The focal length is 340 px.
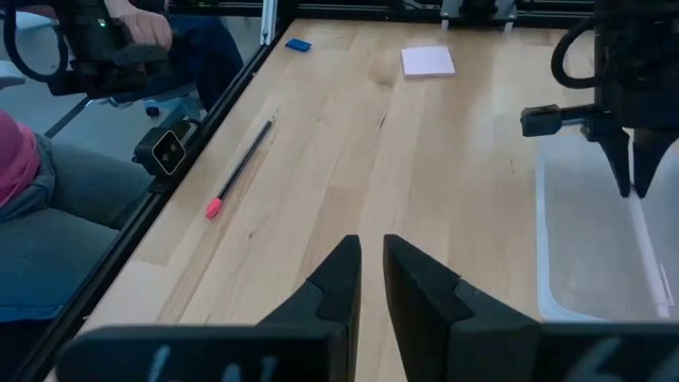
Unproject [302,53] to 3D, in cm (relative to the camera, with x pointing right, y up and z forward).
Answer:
(-6.0, 24.5, 61.0)

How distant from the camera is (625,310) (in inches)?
11.64

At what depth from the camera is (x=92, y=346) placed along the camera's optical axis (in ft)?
0.112

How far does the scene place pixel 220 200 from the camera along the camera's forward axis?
0.407 metres

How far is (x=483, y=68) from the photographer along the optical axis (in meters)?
0.535

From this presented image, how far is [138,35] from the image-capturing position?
0.404 metres

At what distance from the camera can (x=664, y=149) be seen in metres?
0.304

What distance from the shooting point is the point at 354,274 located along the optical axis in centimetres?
7.6

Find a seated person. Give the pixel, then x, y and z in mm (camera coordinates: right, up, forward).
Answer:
[44,202], at (-538, -21, 623)

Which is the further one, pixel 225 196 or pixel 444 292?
pixel 225 196

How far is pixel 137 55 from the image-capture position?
387mm

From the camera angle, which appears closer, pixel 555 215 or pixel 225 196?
pixel 555 215

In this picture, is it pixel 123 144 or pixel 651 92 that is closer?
pixel 651 92

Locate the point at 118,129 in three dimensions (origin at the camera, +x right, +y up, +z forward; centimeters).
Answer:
(-121.0, 33.7, 188.2)

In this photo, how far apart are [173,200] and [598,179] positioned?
0.502 metres

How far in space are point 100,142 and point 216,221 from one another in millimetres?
1841

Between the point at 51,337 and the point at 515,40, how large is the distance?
74.4 centimetres

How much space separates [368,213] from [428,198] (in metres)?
0.070
